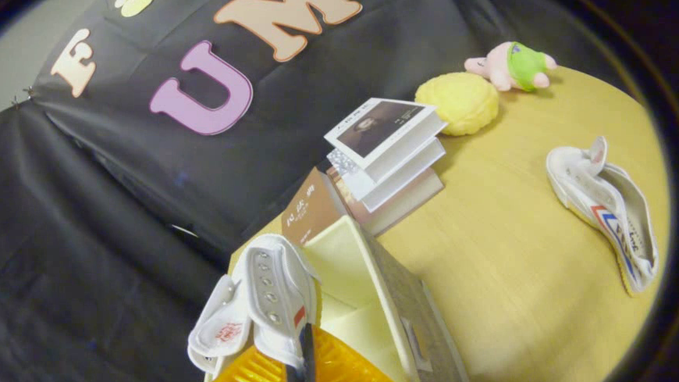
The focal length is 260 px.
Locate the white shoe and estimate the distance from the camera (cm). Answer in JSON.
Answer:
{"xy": [265, 299], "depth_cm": 11.7}

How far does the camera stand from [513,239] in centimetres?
26.6

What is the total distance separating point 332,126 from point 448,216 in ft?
1.888

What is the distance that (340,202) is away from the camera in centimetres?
45.7

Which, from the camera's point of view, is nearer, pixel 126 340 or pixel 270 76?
pixel 126 340

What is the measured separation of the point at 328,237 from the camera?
0.223 m

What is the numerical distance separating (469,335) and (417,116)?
0.367m

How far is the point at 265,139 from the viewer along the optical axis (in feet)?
2.694

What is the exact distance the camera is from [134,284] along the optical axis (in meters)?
0.548

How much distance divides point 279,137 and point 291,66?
0.914ft

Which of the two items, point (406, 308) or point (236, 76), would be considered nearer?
point (406, 308)

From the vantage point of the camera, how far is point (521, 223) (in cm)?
27.4

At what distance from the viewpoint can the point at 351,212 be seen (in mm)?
445

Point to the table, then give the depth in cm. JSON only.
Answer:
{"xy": [499, 287], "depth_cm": 23.2}

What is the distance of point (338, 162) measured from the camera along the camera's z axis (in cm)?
55.4

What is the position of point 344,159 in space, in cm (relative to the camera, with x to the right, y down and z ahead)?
(1.2, -7.6, 53.9)

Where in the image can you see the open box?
[375,303]

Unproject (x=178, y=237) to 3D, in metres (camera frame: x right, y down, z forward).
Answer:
(-0.613, 0.186, 0.824)

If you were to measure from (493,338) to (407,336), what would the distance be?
0.166 m

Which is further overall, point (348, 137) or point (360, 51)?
point (360, 51)
